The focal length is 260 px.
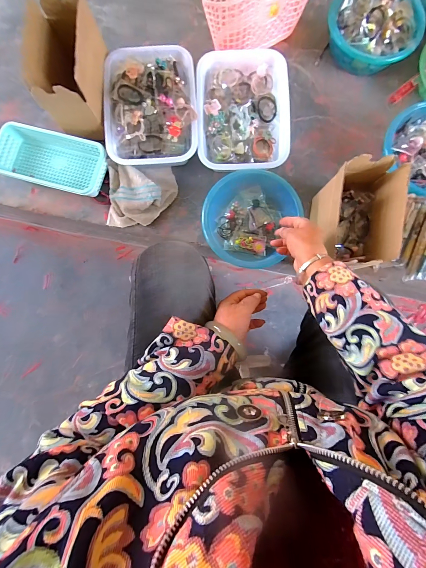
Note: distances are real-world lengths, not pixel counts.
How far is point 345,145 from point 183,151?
0.41m

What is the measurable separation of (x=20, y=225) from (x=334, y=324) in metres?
0.95

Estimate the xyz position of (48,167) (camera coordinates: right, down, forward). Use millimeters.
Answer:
(-414, -292, 664)

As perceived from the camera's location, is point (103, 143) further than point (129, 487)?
Yes

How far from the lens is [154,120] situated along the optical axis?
0.60 meters

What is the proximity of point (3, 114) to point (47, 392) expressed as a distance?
782mm

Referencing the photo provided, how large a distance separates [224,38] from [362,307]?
699mm

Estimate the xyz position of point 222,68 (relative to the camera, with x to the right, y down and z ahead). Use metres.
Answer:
(0.024, -0.525, 0.643)

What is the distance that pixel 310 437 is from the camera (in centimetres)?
21.9

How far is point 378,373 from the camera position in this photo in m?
0.32

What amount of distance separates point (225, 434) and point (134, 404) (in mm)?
130

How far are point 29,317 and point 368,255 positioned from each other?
0.96 meters

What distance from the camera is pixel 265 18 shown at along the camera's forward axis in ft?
2.04

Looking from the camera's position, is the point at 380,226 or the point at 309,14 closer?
the point at 380,226

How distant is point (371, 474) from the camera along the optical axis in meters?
0.14

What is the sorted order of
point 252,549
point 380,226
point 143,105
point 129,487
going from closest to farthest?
1. point 252,549
2. point 129,487
3. point 380,226
4. point 143,105

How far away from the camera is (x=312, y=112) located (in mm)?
709

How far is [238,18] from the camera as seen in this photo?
60.2cm

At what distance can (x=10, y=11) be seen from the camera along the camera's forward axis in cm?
71.1

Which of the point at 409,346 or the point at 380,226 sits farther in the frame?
the point at 380,226

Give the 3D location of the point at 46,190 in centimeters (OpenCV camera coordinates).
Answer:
(-42.6, -24.0, 67.8)

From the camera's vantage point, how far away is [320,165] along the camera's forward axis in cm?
68.2

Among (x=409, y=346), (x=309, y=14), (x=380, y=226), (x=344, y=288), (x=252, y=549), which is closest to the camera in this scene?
(x=252, y=549)
